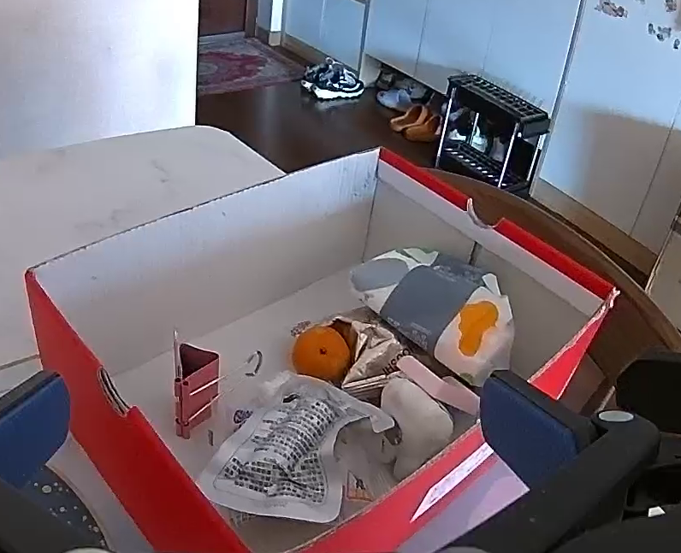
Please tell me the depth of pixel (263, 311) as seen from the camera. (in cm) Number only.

47.0

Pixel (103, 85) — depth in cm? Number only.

124.2

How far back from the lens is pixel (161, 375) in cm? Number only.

40.3

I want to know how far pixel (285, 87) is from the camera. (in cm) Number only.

271.9

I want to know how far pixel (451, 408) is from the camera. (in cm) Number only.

36.3

